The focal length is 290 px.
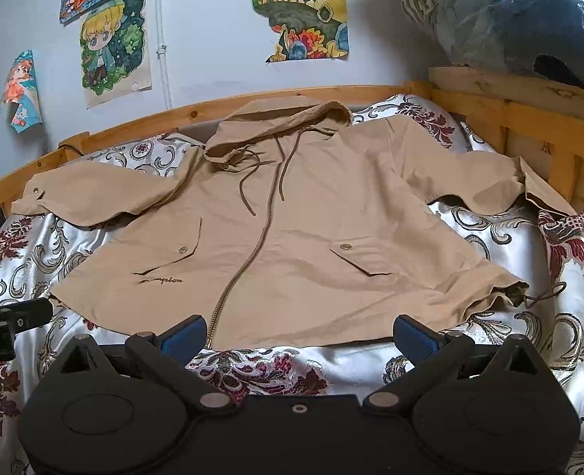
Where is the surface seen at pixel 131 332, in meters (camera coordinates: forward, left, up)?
(0.268, 0.177, -0.102)

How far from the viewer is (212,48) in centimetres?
65.9

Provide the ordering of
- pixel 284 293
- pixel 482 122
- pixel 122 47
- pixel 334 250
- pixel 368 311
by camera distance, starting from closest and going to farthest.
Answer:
pixel 368 311 → pixel 284 293 → pixel 334 250 → pixel 482 122 → pixel 122 47

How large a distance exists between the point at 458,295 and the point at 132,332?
0.33m

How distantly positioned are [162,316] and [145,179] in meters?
0.40

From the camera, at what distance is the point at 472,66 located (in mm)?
448

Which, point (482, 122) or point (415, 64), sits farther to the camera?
point (415, 64)

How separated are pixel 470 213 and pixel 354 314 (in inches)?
8.62

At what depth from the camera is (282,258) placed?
35.7cm

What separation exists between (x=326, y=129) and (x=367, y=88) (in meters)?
0.21

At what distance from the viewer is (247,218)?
0.47 meters

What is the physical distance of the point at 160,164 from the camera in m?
0.64

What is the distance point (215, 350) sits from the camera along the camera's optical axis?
23.9cm

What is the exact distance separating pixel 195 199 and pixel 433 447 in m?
0.56

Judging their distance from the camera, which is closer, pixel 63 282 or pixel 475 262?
pixel 475 262

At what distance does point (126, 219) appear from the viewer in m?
0.49

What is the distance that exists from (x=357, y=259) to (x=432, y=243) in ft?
0.29

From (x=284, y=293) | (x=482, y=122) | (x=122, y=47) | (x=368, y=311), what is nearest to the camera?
(x=368, y=311)

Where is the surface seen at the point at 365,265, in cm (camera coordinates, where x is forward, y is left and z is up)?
(31.2, -8.2, -3.0)

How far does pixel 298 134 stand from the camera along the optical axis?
24.04 inches

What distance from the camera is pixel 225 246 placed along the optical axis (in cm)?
41.8

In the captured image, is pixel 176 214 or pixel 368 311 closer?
pixel 368 311

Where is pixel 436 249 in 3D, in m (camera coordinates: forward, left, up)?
(0.284, -0.156, -0.012)
